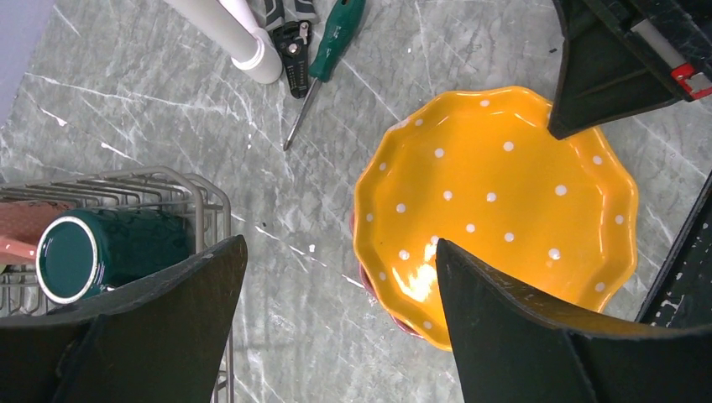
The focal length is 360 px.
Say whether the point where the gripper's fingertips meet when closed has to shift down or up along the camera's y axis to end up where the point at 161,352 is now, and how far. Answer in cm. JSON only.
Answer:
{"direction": "down", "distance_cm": 1.8}

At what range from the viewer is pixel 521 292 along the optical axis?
0.091 m

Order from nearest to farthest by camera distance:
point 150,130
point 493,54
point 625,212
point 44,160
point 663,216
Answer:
point 625,212 → point 663,216 → point 493,54 → point 150,130 → point 44,160

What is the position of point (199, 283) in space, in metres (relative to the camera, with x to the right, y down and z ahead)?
(-0.045, 0.023, 0.105)

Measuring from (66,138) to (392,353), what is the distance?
447 millimetres

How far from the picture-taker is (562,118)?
0.241 meters

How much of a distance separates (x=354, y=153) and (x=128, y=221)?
0.679ft

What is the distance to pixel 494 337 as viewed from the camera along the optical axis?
0.285 feet

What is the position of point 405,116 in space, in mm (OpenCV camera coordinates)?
(45, -78, 325)

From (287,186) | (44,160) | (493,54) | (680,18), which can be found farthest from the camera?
(44,160)

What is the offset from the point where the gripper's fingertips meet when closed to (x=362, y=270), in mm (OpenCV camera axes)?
(12, 40, 160)

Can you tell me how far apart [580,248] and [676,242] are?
7.9cm

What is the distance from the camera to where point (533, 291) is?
0.307 ft

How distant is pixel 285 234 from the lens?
347 millimetres

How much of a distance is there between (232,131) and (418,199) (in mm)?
206

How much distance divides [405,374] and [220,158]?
0.895 feet

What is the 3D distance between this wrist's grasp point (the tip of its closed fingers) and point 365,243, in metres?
0.145

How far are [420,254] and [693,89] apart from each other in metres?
0.185

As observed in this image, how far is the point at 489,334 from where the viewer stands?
90 millimetres

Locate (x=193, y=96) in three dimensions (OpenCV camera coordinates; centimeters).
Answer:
(-17.3, -11.5, 38.6)

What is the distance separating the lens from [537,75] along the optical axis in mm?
299

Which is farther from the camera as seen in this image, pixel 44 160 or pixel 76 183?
pixel 44 160

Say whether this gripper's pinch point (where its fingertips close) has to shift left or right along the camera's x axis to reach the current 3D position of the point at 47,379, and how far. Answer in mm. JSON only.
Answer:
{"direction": "left", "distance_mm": 43}

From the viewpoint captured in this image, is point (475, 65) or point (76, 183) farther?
point (76, 183)

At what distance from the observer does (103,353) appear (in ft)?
0.216

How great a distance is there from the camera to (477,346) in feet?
0.324

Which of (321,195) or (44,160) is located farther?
(44,160)
